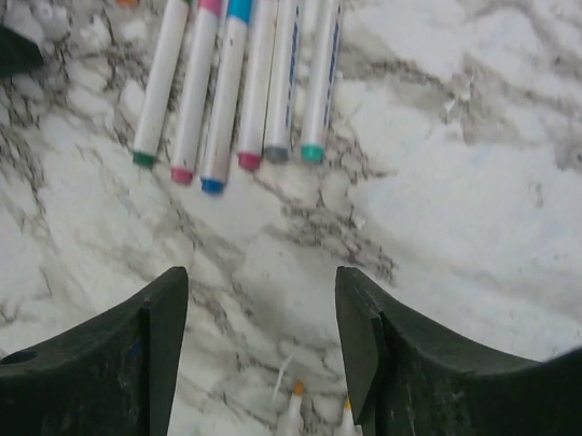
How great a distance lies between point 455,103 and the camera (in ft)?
0.717

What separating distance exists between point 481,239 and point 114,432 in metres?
0.189

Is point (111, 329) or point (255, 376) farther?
point (255, 376)

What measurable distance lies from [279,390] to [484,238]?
131 millimetres

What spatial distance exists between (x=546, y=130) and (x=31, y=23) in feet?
0.962

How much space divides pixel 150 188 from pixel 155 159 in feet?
0.054

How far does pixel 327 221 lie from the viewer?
0.731 ft

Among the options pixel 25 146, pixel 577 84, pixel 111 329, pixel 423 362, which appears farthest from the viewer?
pixel 25 146

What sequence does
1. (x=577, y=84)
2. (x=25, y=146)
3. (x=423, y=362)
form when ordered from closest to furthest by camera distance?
(x=423, y=362), (x=577, y=84), (x=25, y=146)

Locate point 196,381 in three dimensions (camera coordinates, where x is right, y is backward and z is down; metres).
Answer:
(-0.051, -0.226, 0.088)

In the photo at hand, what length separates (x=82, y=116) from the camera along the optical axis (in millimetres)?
241

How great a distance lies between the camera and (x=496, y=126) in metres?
0.216

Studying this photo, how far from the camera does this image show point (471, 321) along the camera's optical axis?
0.697ft

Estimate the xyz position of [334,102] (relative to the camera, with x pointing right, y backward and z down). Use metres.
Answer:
(0.023, -0.225, -0.061)

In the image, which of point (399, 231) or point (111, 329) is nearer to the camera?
point (111, 329)

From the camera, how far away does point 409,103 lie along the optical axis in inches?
8.70

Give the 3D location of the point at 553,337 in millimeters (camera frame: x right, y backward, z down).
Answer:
(128, -208, 59)

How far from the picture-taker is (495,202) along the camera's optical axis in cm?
21.4

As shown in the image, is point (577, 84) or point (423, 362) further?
point (577, 84)

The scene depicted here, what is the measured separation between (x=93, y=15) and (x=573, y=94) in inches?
10.38

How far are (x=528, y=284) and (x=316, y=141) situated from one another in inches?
5.00

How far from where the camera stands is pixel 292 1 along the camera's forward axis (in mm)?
220

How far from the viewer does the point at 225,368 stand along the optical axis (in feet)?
0.738
